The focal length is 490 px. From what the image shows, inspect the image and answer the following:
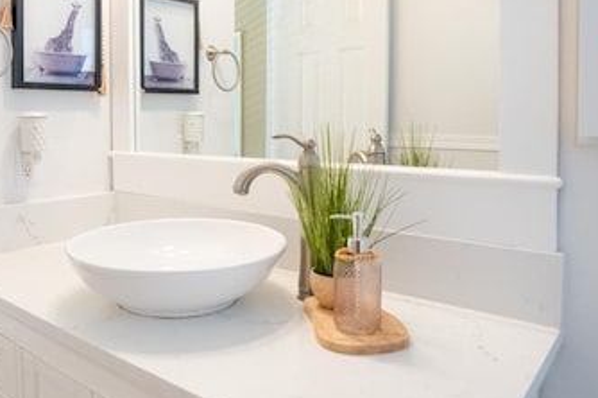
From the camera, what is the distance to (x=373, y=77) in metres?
1.24

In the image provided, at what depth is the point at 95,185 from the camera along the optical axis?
158 centimetres

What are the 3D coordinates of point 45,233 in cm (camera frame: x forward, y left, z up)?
(143, 77, -11)

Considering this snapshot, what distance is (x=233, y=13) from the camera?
1.45 metres

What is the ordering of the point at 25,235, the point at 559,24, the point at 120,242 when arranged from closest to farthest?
the point at 559,24, the point at 120,242, the point at 25,235

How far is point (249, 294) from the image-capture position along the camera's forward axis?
1.10 metres

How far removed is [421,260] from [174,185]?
2.48ft

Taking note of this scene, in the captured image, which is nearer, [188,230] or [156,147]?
[188,230]

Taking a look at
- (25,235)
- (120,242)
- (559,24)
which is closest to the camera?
(559,24)

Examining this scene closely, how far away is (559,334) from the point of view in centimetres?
99

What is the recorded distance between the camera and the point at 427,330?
98 centimetres

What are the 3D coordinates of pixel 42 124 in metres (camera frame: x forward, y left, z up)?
(1.35, 0.77, 0.22)

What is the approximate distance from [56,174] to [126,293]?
78 centimetres

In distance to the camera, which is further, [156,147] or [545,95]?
[156,147]

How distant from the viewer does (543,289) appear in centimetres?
100

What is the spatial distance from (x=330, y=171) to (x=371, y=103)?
0.31m

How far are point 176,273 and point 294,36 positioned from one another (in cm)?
79

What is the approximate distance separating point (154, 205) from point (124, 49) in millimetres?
534

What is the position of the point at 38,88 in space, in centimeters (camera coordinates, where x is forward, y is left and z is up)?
(135, 79, 33)

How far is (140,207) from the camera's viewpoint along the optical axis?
5.20 feet

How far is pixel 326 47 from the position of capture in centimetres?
130

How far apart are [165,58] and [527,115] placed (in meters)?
1.09

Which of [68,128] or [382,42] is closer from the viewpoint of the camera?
[382,42]
